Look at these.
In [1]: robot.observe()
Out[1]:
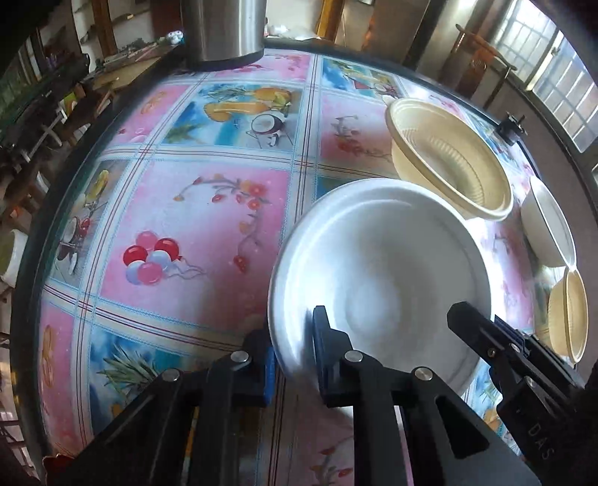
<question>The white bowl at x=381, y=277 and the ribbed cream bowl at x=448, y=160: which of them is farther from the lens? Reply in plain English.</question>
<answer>I think the ribbed cream bowl.</answer>
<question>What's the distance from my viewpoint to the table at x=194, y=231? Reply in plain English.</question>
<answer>It's roughly 14.6 cm from the lens.</answer>
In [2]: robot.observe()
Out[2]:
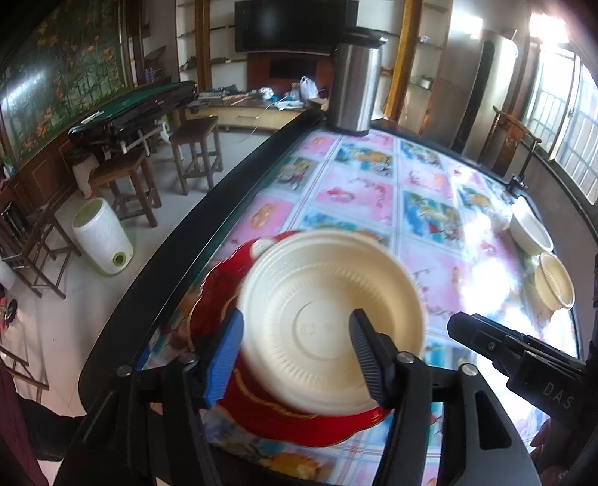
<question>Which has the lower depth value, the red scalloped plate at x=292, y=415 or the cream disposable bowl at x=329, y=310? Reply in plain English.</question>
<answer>Closer: the red scalloped plate</answer>
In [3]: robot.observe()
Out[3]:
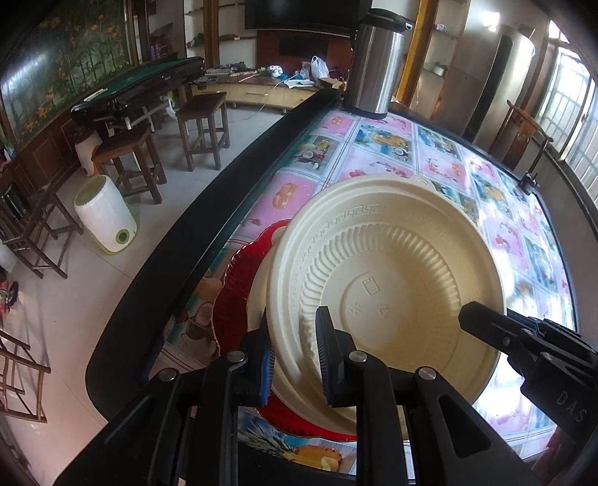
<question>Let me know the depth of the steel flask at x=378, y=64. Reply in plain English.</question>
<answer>Maybe 38.1 cm.</answer>
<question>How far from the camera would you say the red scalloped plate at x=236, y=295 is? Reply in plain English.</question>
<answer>The depth is 18.4 cm.</answer>
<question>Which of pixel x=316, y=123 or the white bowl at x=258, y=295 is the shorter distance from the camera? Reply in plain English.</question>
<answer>The white bowl at x=258, y=295, I think.</answer>
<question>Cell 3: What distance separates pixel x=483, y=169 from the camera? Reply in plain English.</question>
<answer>Approximately 45.0 cm.</answer>
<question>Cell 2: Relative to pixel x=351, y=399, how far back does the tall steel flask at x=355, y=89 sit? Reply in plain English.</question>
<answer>Something like 32.9 cm.</answer>
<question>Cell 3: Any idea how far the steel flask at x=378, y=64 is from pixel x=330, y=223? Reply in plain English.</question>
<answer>Straight line: 52.3 cm.</answer>
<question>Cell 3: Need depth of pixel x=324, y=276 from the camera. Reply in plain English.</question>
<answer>Approximately 14.3 cm.</answer>
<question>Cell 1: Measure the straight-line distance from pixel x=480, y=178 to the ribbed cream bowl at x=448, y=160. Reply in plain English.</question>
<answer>My estimate is 4.3 cm.</answer>
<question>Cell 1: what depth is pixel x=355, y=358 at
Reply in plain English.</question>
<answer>Close to 7.4 cm.</answer>
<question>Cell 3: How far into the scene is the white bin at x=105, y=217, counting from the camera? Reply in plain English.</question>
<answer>88.3 cm, roughly.</answer>
